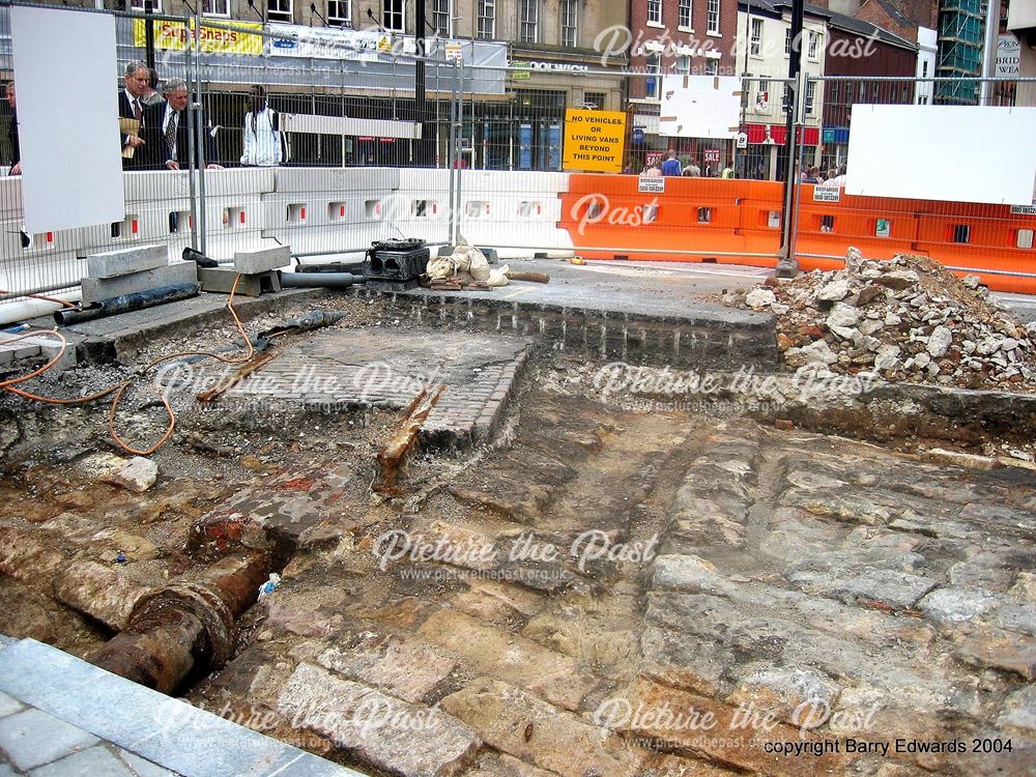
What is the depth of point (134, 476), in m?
6.39
